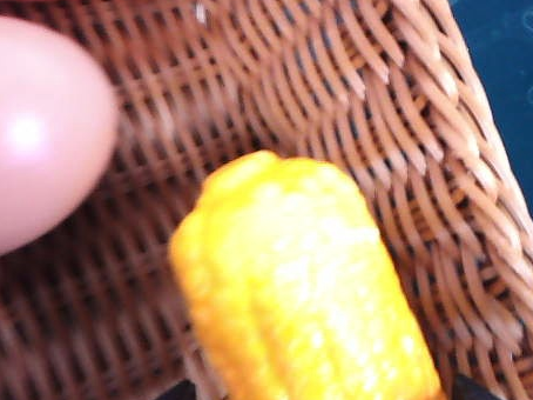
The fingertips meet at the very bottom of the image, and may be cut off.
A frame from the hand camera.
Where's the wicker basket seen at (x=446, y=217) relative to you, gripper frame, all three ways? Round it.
right 3cm, up 4cm, forward 1cm
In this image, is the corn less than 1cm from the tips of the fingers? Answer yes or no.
no
